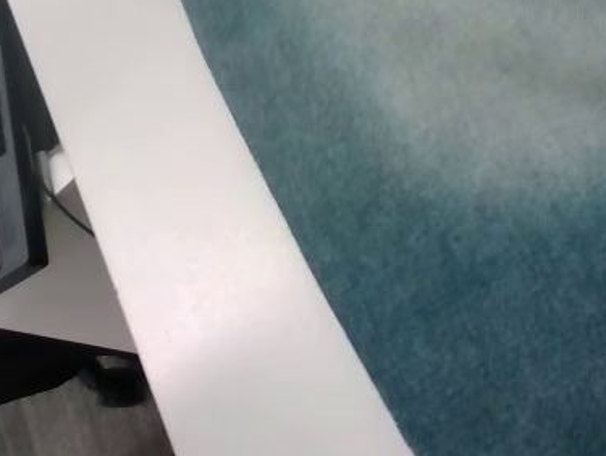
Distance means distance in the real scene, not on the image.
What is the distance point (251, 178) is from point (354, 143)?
0.125 ft

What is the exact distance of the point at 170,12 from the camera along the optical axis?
32.1cm

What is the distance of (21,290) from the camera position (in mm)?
663

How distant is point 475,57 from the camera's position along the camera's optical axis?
0.808ft

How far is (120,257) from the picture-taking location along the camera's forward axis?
0.310 meters

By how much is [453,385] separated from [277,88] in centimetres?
10.1

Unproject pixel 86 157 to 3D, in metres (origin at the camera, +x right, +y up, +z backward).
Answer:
(-0.073, 0.024, -0.330)

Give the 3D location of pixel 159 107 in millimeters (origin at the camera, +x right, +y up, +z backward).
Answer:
(-46, 39, -314)

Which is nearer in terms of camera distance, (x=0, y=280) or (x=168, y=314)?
(x=168, y=314)

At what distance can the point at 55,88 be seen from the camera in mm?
349

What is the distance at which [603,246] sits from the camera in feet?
0.716

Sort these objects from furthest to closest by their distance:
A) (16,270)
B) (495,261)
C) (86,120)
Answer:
1. (16,270)
2. (86,120)
3. (495,261)

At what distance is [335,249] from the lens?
0.849ft

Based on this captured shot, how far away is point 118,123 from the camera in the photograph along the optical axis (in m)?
0.324

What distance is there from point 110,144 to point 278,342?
101 millimetres

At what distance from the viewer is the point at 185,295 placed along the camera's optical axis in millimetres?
290

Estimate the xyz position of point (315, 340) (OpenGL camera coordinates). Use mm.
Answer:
(3, -30, -259)

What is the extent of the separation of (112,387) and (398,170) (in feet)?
3.240

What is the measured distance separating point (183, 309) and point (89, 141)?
77mm

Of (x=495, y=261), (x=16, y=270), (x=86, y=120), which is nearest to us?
(x=495, y=261)

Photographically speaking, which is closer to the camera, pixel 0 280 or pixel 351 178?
pixel 351 178

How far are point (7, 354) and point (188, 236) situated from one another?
0.541 metres

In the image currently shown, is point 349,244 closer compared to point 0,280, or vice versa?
point 349,244
